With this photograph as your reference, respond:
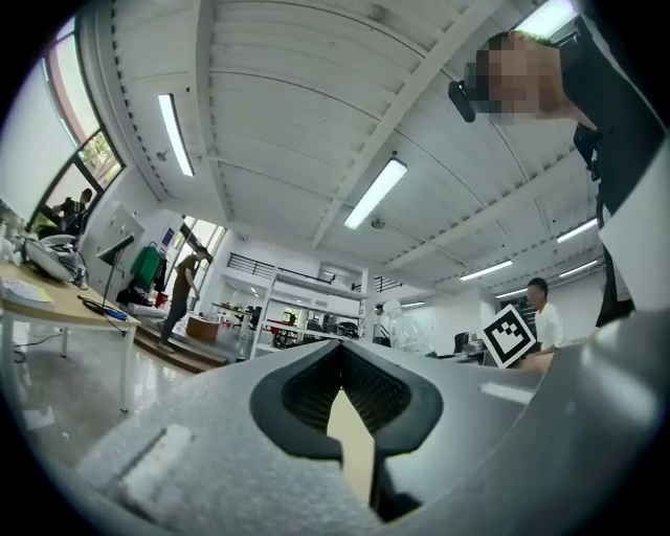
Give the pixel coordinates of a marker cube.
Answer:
(510,334)

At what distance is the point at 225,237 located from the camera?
5.697 m

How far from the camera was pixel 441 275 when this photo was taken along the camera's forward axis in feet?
12.698

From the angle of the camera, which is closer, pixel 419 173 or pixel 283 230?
pixel 419 173

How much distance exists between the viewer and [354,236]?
9.908ft

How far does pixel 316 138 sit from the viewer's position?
4.713 feet

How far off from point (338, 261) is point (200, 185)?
3.169 meters

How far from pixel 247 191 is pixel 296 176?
99.5cm

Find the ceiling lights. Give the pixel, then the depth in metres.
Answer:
[374,194], 1.604 metres

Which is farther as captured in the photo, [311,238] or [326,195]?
[311,238]

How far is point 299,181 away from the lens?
6.619ft

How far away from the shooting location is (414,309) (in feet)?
17.098

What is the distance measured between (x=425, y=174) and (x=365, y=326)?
261.3 centimetres

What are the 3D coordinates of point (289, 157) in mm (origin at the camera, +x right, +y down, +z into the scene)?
(-582, -1289, 1683)

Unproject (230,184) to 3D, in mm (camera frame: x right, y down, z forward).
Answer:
(-1753, -1291, 2168)

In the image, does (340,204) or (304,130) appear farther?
(340,204)

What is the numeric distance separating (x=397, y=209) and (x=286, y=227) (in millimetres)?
2143

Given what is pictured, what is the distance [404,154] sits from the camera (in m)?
1.434

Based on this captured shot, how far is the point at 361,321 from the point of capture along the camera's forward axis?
2.925 metres
